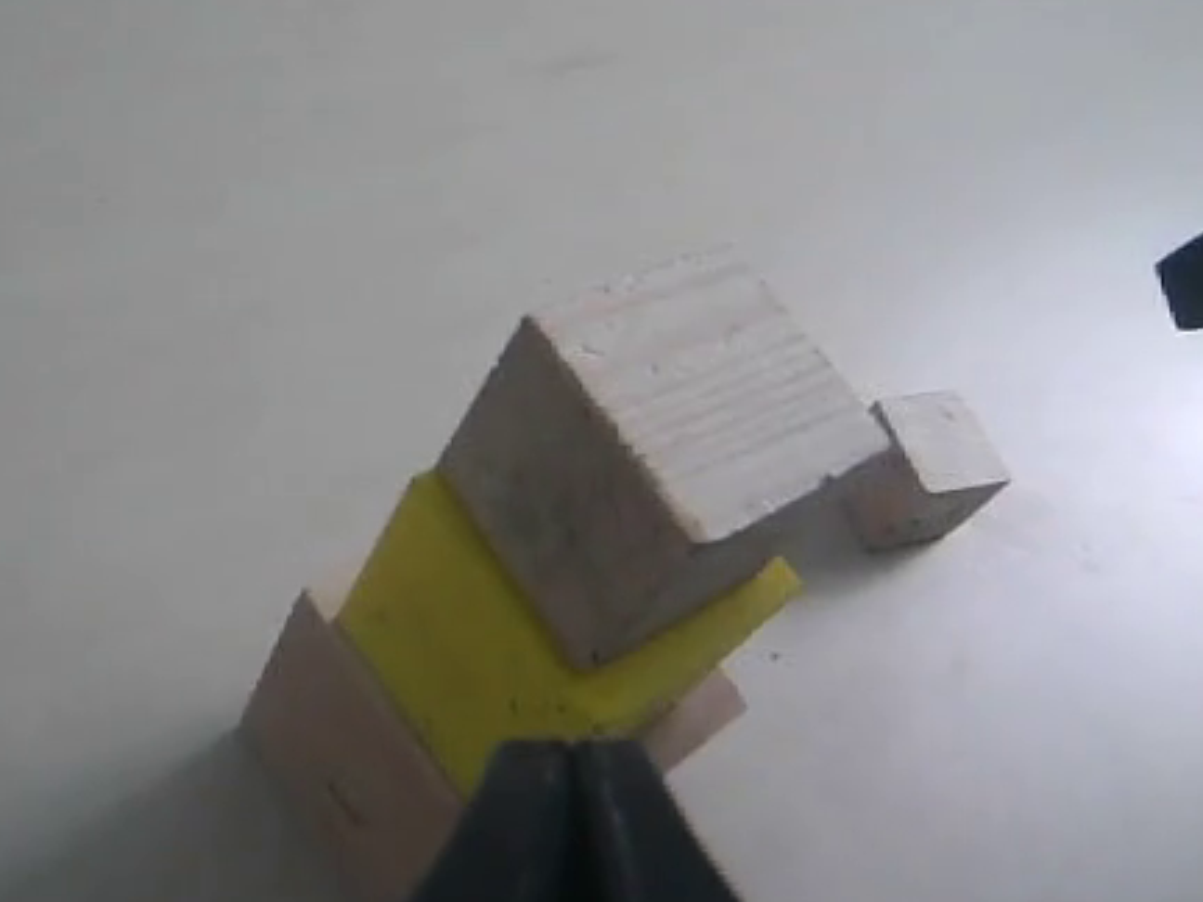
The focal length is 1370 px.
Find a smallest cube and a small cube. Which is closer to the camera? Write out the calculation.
Smallest cube: pixel (917, 491), depth ~ 44.9 cm
Small cube: pixel (658, 416), depth ~ 22.1 cm
Depths: 22.1 < 44.9
Closer to the camera: small cube
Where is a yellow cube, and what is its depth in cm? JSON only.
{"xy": [466, 658], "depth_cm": 26.8}
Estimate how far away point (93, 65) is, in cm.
46.8
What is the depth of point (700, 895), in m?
0.09
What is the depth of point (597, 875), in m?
0.09
